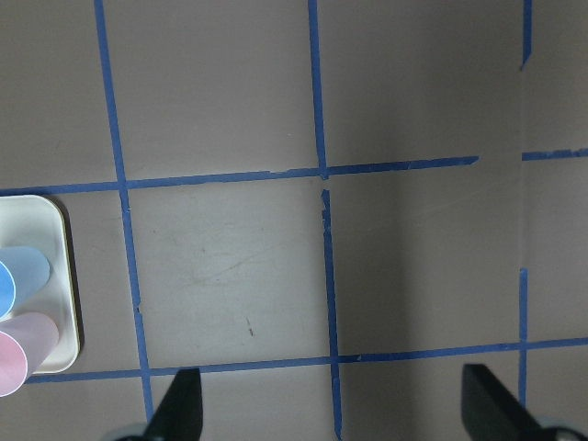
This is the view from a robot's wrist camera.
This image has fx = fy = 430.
Q1. Can you tell how far pixel (246, 140) is from the camera?
A1. about 49.9 cm

Q2. Tell me the distance between the camera and pixel (103, 130).
A2. about 49.5 cm

Q3. What is the depth value of pixel (436, 40)?
A3. about 48.5 cm

Q4. What's the z-distance of pixel (442, 301) from the camera?
A4. about 53.1 cm

Q5. Find the distance between pixel (501, 250) and the camera.
A5. about 52.3 cm

